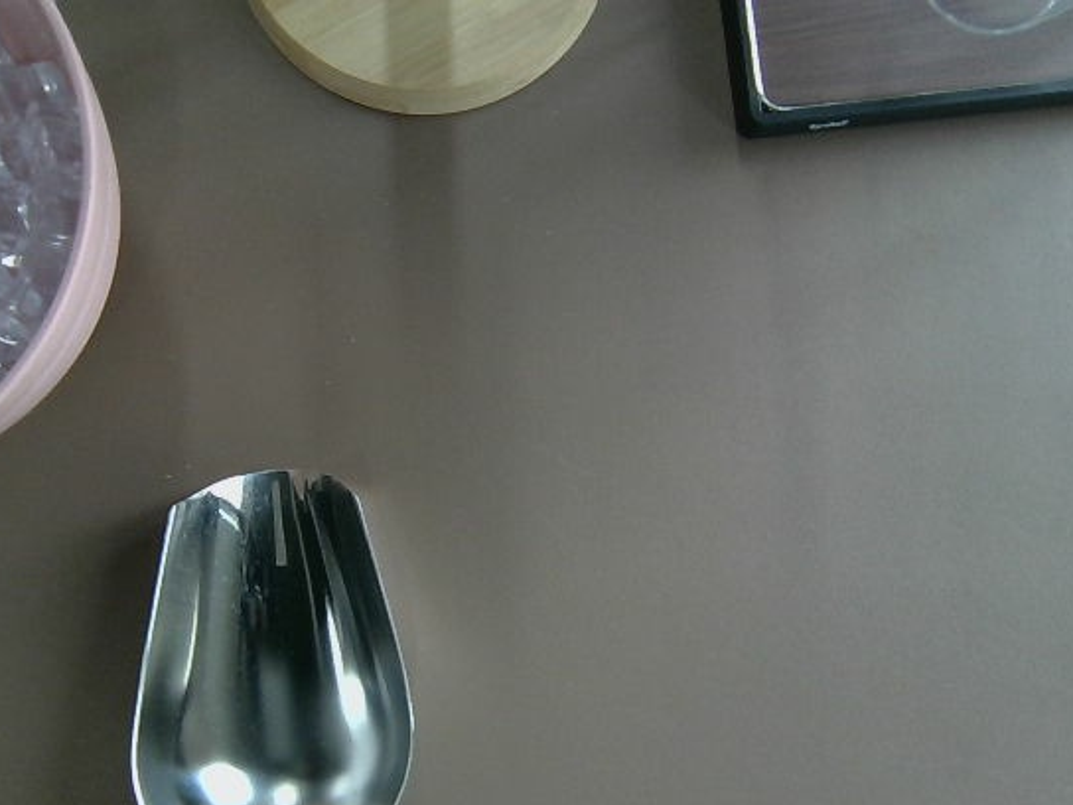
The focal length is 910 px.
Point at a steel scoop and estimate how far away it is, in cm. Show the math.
Location: (275, 719)
Edges: (141, 688), (410, 727)
Size in the image = sqrt((410 - 141)^2 + (727 - 688)^2) = 272 px
Actual size ≈ 9.6 cm
Distance = focal length * actual size / size in the image = 910 * 9.6 / 272 = 32.1 cm
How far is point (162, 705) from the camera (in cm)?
32.1
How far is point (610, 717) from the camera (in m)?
0.358
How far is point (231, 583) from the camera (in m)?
0.335
